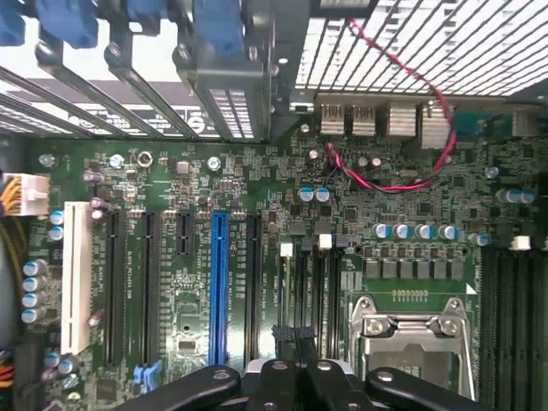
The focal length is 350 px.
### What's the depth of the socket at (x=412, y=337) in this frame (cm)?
20.6 cm

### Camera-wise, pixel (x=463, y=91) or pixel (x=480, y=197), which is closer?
pixel (x=463, y=91)

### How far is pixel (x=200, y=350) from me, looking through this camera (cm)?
21.2 cm

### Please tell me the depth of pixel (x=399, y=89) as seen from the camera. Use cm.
17.5 cm

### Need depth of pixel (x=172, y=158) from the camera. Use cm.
21.2 cm

